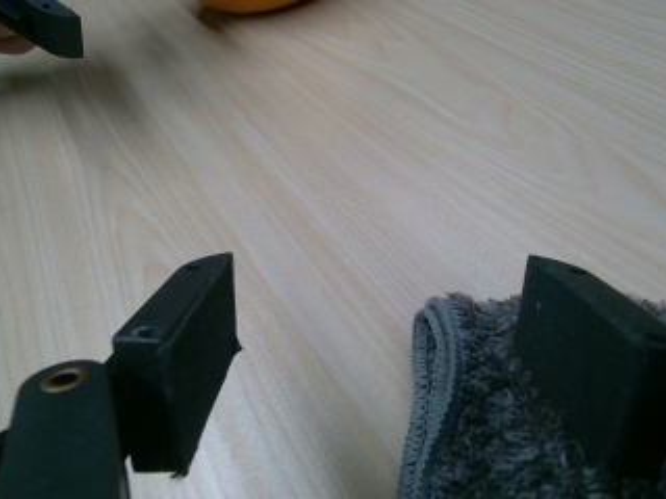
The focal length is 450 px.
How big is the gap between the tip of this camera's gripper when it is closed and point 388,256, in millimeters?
65

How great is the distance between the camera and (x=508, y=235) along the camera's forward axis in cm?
17.3

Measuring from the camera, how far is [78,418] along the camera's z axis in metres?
0.055

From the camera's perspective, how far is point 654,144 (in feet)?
0.626

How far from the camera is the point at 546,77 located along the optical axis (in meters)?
0.231

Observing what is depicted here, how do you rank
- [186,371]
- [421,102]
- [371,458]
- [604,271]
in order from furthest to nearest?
[421,102] > [604,271] > [371,458] > [186,371]

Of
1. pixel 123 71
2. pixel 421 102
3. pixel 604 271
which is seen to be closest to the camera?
pixel 604 271

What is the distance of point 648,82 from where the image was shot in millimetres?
217

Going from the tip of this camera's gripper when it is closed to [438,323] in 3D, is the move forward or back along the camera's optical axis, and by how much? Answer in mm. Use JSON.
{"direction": "forward", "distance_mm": 19}

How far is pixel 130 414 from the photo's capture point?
0.223ft

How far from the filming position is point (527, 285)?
97 millimetres

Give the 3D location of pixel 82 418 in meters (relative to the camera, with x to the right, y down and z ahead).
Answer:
(-0.031, 0.021, 0.055)

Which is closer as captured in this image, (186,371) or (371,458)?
(186,371)

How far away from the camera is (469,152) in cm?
20.5

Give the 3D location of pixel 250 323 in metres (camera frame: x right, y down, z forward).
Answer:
(-0.030, 0.027, 0.166)

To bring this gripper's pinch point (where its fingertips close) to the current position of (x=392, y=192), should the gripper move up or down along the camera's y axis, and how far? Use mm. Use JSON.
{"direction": "up", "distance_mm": 31}

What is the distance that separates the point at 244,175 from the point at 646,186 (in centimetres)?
17.2

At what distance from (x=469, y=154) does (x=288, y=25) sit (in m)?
0.180

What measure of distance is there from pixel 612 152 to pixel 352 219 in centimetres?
11.5

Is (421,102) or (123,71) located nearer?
(421,102)

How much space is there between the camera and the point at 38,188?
0.778 ft

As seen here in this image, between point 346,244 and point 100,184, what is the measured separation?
0.452ft

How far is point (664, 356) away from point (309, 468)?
0.099m

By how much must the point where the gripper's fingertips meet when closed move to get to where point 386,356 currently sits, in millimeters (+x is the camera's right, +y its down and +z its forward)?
(9, 29, 38)

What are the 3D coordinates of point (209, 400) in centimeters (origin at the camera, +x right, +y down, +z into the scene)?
(-2.3, 2.8, 8.3)

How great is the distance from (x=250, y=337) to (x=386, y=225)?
7.0 centimetres

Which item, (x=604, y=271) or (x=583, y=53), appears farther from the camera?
(x=583, y=53)
